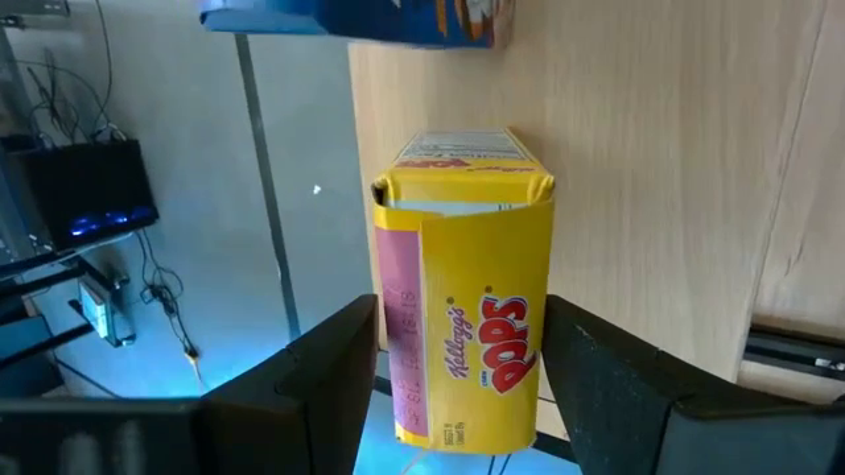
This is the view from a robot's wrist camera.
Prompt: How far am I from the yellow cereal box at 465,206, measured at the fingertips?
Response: Distance from the claw tips to the yellow cereal box at 465,206 is estimated at 3.5 centimetres.

